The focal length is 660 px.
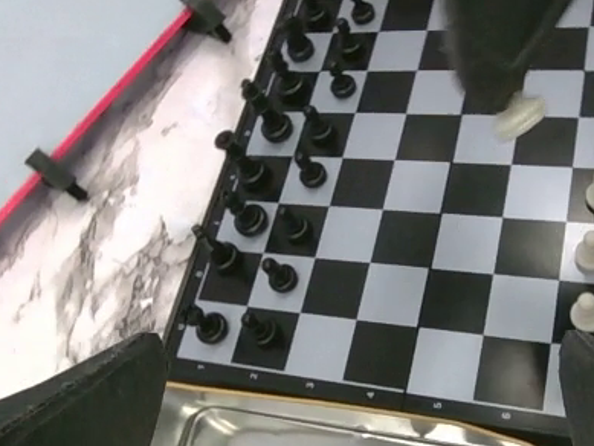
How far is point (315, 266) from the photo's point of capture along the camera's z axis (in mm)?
354

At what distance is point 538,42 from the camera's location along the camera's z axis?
162mm

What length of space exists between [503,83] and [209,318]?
227 millimetres

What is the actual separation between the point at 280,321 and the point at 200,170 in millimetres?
138

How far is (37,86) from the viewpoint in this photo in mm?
457

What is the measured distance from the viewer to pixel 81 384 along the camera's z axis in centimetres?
11.4

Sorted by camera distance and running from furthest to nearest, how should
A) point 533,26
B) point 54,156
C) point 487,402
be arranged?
1. point 54,156
2. point 487,402
3. point 533,26

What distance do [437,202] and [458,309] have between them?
0.203 feet

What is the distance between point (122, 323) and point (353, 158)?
168mm

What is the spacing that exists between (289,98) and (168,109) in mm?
108

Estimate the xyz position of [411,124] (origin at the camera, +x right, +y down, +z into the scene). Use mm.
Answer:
(66, -56, 375)

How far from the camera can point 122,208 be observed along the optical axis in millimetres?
452

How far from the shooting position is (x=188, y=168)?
0.45 metres

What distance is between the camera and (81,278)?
0.44 meters

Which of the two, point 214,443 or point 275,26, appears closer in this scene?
point 214,443

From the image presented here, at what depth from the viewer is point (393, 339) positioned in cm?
31.7

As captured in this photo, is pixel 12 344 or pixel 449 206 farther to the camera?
pixel 12 344

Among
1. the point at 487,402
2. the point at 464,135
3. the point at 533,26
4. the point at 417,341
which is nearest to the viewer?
the point at 533,26

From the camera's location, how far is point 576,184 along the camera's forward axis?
1.044 feet

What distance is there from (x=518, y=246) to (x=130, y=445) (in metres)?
0.23

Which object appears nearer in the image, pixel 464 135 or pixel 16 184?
pixel 464 135

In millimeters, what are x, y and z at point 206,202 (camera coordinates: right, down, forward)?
(-54, -12, 428)

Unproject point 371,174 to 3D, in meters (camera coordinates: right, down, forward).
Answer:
(0.042, -0.026, 0.368)
